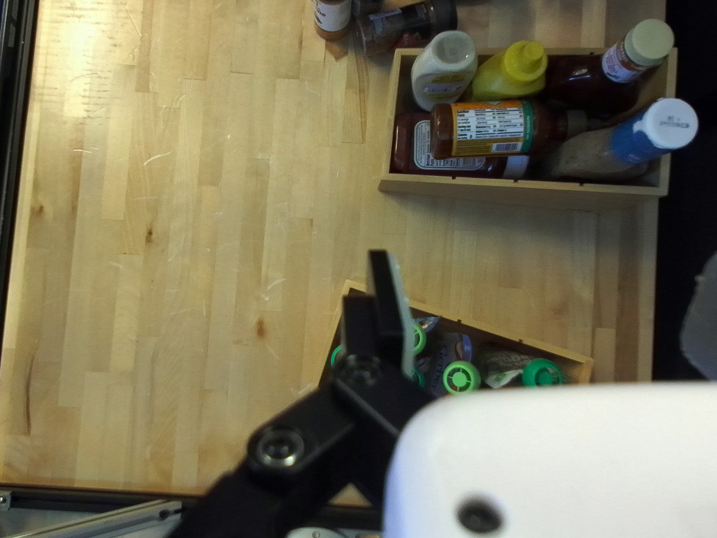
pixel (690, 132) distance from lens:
44.2 centimetres
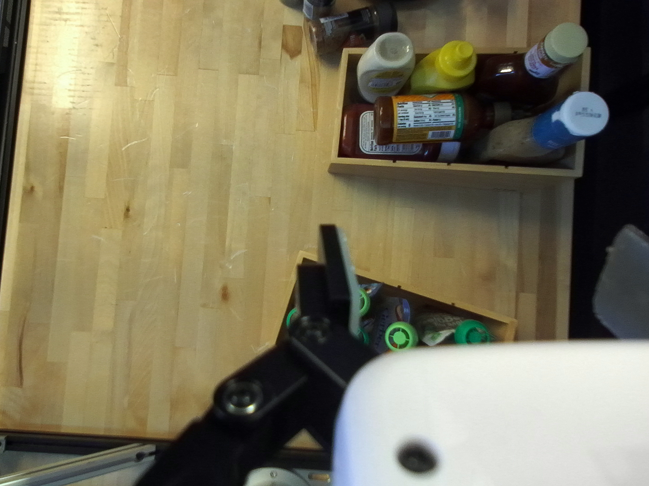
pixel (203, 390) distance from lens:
62.1 centimetres
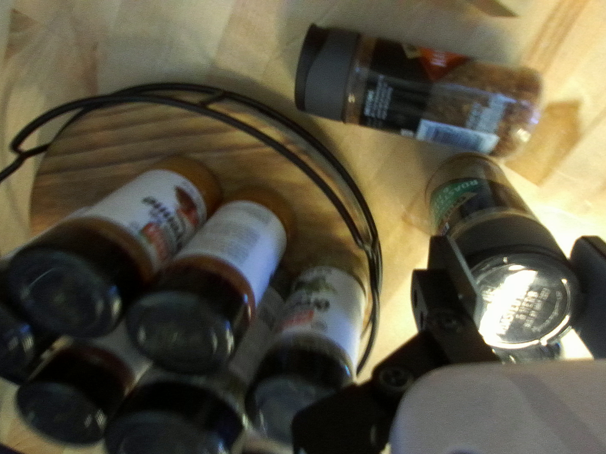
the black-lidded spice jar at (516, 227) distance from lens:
14.3 centimetres
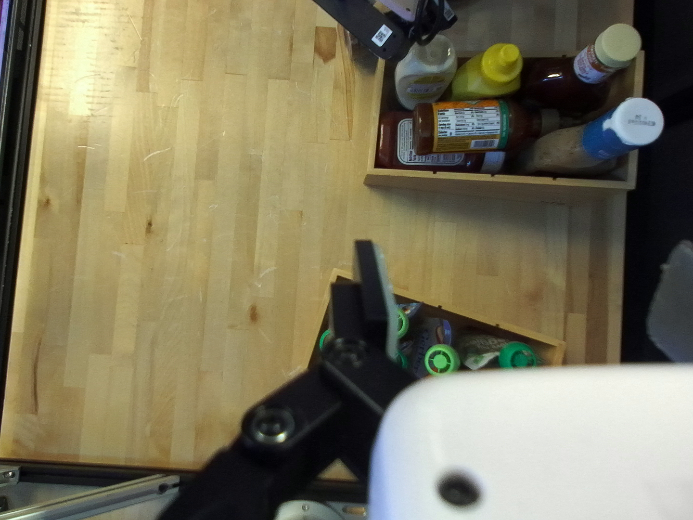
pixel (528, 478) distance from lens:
7.3 centimetres
